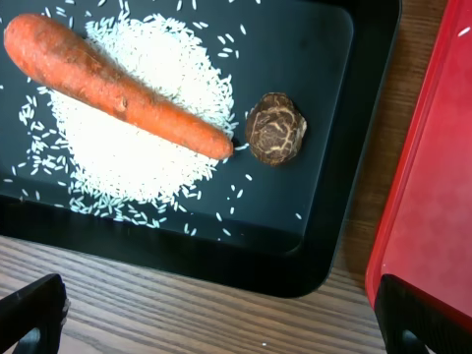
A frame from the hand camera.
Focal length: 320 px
the orange carrot near (49,52) L/R of the jaws = left
the red serving tray near (455,245) fingertip range = 19.7 cm
the orange carrot near (49,52) ahead of fingertips along the gripper's axis = 11.7 cm
the black tray near (318,45) lateral displacement from the jaws = right 5.9 cm
remaining stroke from the fingertips to the black tray near (318,45) = 14.3 cm
